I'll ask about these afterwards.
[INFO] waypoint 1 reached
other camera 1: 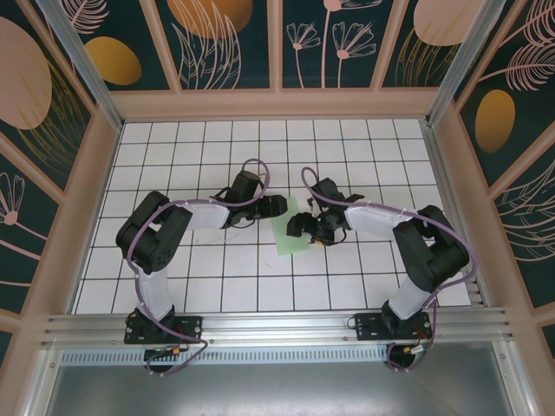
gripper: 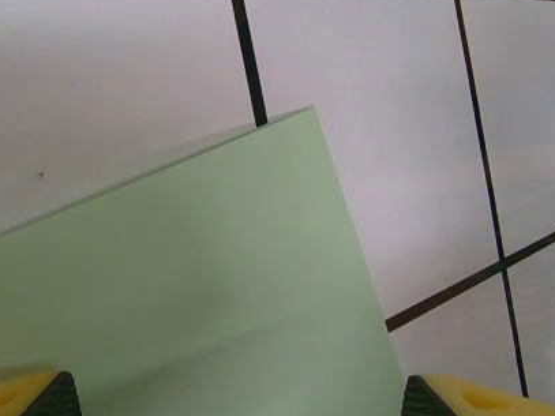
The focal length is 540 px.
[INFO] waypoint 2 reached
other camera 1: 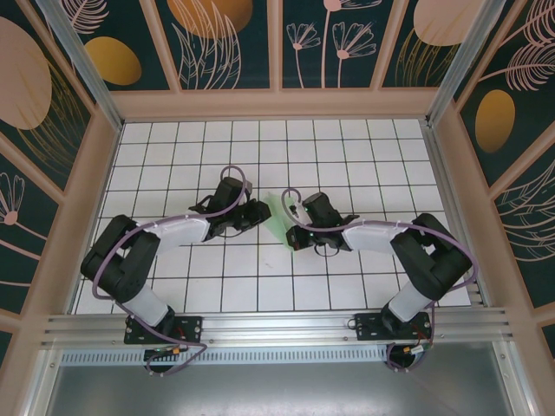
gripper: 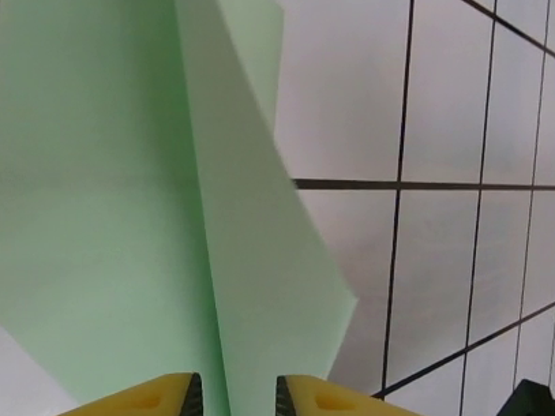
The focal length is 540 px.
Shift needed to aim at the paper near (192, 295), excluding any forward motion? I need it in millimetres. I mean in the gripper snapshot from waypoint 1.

left by 10, up by 3

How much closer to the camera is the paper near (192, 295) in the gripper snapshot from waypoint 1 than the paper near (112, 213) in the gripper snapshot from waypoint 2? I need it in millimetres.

28

